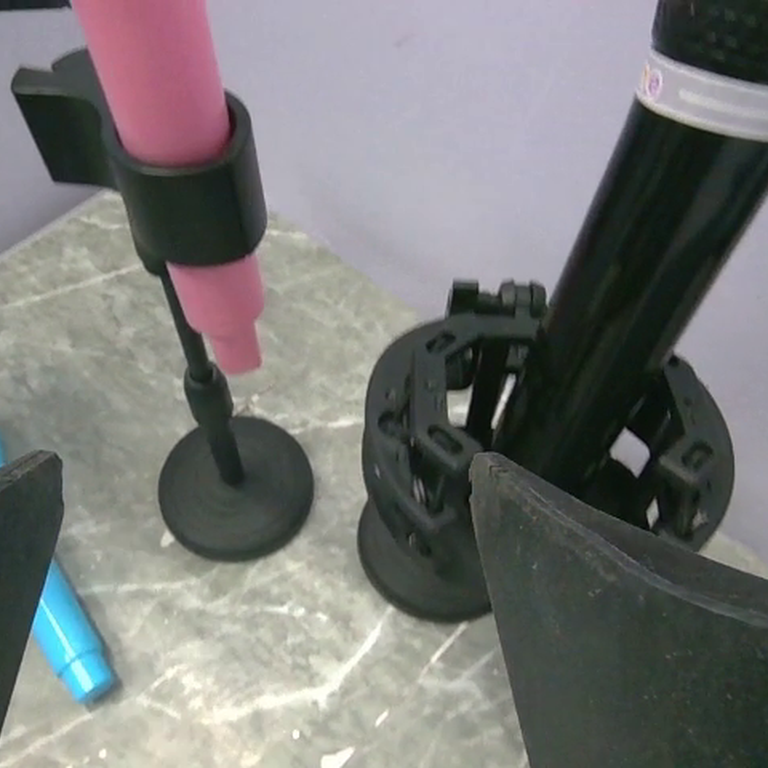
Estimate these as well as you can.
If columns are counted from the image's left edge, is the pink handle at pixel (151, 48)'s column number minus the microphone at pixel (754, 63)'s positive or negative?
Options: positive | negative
negative
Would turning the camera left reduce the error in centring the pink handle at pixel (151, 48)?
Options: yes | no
yes
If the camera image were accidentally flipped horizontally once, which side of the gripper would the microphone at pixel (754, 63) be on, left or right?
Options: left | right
left
